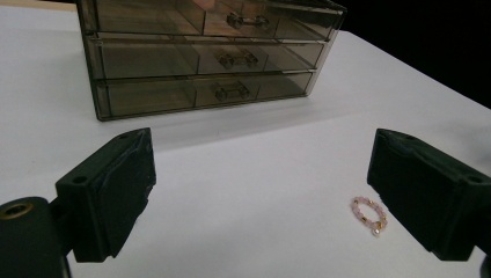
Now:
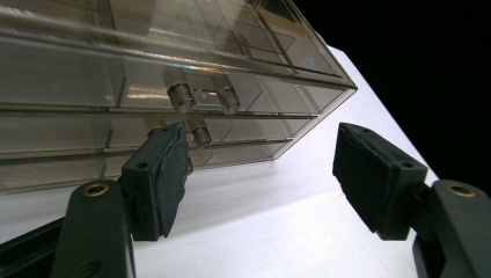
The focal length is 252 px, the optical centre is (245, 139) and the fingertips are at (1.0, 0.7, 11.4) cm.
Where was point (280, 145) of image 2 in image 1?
[308, 77]
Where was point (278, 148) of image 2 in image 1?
[307, 83]
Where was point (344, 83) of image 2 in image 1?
[335, 7]
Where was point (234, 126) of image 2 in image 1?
[270, 56]
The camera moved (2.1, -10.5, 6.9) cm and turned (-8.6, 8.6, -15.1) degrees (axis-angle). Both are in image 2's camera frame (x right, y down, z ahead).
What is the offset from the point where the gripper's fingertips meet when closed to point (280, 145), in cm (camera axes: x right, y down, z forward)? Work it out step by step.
In image 1: (308, 77)
Lens distortion: small
Corrected for the turn = (308, 77) rotated by (8.6, -8.6, 15.1) degrees = (290, 52)
Disparity in y = 52 - 145 = -93 px
Pixels from centre = 52 - 139 = -87 px
Depth = (focal length * move down - pixels from centre * move ahead) / disparity = (252 * (-10.5) - (-87) * 6.9) / (-93) = (-2646 - (-600.3)) / (-93) = -2045.7 / (-93) = 22.0 cm
Right of the camera = (x - centre x) * depth / focal length = (280 - 245) * 22.0 / 252 = 3.1 cm
Down from the camera = (y - centre y) * depth / focal length = (145 - 139) * 22.0 / 252 = 0.5 cm
Offset = (right, down, depth) - fingertips = (3.1, 0.5, 22.0) - (1.0, 0.7, 11.4) = (2.1, -0.2, 10.6) cm
Between the fingers? no
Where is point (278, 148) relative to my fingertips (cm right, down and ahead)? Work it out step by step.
In image 1: (307, 83)
Lens distortion: small
Corrected for the turn = (307, 83) rotated by (8.6, -8.6, 15.1) degrees = (288, 58)
Disparity in y = 58 - 148 = -90 px
Pixels from centre = 58 - 139 = -81 px
Depth = (focal length * move down - pixels from centre * move ahead) / disparity = (252 * (-10.5) - (-81) * 6.9) / (-90) = (-2646 - (-558.9)) / (-90) = -2087.1 / (-90) = 23.2 cm
Right of the camera = (x - centre x) * depth / focal length = (278 - 245) * 23.2 / 252 = 3.0 cm
Down from the camera = (y - centre y) * depth / focal length = (148 - 139) * 23.2 / 252 = 0.8 cm
Offset = (right, down, depth) - fingertips = (3.0, 0.8, 23.2) - (1.0, 0.7, 11.4) = (2.0, 0.1, 11.8) cm
Between the fingers? no
